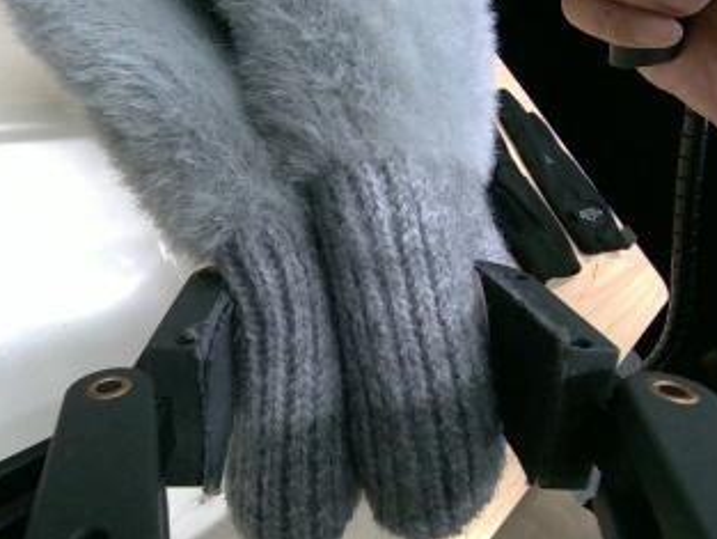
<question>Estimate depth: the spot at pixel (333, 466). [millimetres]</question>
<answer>about 82mm</answer>
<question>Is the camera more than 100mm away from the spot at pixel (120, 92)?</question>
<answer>no</answer>
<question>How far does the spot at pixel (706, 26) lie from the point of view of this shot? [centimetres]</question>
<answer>about 19.3cm</answer>
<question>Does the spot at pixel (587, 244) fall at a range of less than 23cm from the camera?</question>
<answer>no</answer>
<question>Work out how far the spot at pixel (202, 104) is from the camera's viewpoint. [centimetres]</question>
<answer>about 8.1cm</answer>
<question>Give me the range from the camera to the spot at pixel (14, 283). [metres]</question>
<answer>about 0.210m</answer>
